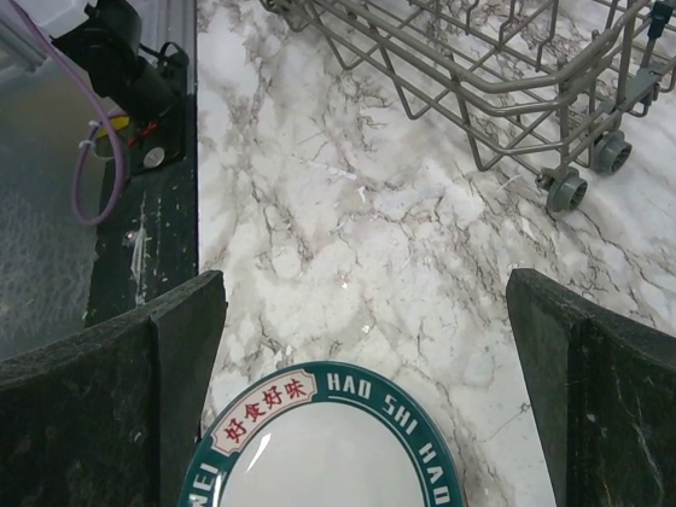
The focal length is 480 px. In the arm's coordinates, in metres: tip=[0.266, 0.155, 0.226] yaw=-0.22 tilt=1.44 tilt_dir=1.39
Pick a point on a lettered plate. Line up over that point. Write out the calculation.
Lettered plate: at (326, 433)
Going straight down, the gripper lands at: (466, 403)
Offset right in the picture: about -0.099 m
Offset up in the picture: about -0.016 m
Picture right, in the arm's axes = (cos(yaw), sin(yaw)) = (cos(-0.22), sin(-0.22)) = (0.976, -0.218)
Picture up, in the arm's axes = (-sin(yaw), cos(yaw)) = (0.218, 0.976)
Move = offset right * picture right + offset up * picture up = -0.099 * (0.976, -0.218) + (-0.016) * (0.218, 0.976) = (-0.100, 0.006) m
New position = tip + move = (0.266, 0.155) + (-0.100, 0.006) = (0.166, 0.161) m
Length of the move = sqrt((-0.100)^2 + 0.006^2) = 0.100 m
Lined up to begin with (within 0.02 m)? 0.100 >= 0.02, so no
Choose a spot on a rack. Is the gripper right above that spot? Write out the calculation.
Rack: at (532, 35)
Going straight down, the gripper lands at: (466, 403)
Offset right in the picture: about 0.105 m
Offset up in the picture: about 0.339 m
Picture right, in the arm's axes = (cos(yaw), sin(yaw)) = (cos(-0.22), sin(-0.22)) = (0.976, -0.218)
Picture up, in the arm's axes = (-sin(yaw), cos(yaw)) = (0.218, 0.976)
Move = offset right * picture right + offset up * picture up = 0.105 * (0.976, -0.218) + 0.339 * (0.218, 0.976) = (0.176, 0.308) m
New position = tip + move = (0.266, 0.155) + (0.176, 0.308) = (0.442, 0.463) m
Length of the move = sqrt(0.176^2 + 0.308^2) = 0.355 m
Lined up (within 0.02 m)? 0.355 >= 0.02, so no
